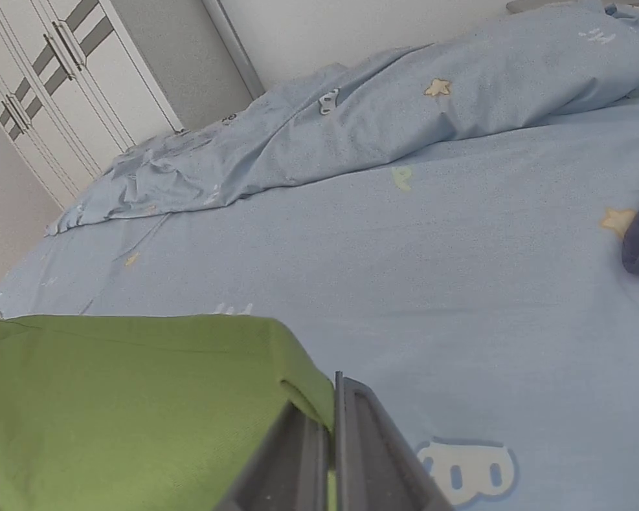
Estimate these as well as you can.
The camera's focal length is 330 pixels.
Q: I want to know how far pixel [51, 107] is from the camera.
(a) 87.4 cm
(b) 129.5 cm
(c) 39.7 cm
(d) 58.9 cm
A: b
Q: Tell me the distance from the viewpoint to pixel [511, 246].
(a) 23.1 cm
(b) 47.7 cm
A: a
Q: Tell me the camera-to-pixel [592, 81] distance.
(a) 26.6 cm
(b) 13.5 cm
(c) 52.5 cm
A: a
